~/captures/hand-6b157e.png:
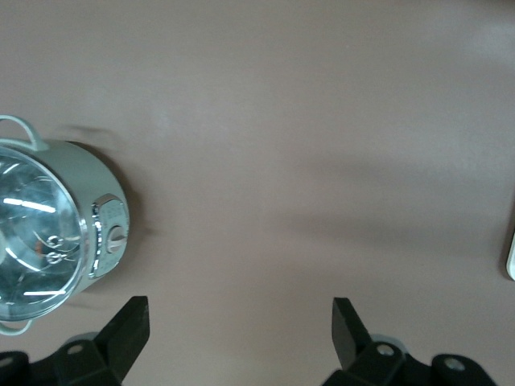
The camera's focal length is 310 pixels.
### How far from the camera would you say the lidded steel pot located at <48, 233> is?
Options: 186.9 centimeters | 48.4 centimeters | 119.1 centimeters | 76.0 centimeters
48.4 centimeters

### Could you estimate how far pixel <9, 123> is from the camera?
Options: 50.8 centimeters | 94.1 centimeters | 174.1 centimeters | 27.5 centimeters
50.8 centimeters

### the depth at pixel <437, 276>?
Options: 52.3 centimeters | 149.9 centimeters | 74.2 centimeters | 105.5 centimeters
52.3 centimeters

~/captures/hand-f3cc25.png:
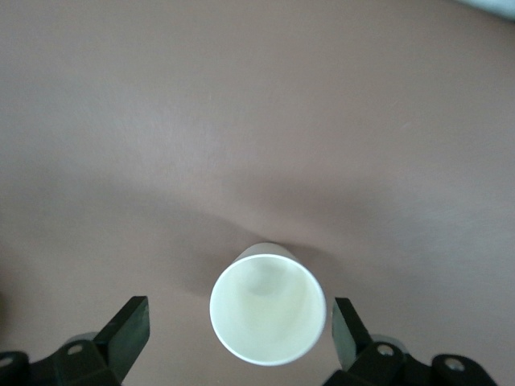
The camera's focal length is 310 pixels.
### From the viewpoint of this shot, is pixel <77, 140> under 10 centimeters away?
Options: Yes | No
No

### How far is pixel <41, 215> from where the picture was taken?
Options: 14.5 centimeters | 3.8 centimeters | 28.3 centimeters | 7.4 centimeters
28.3 centimeters

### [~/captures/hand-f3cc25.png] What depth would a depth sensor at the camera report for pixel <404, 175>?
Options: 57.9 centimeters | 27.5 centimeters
27.5 centimeters

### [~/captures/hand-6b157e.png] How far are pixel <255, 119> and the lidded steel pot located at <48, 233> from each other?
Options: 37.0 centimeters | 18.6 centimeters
37.0 centimeters

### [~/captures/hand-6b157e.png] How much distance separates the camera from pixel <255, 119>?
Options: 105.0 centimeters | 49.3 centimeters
49.3 centimeters

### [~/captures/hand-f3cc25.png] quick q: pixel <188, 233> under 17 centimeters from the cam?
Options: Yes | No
No

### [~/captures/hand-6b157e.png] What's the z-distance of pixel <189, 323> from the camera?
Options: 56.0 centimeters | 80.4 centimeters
56.0 centimeters

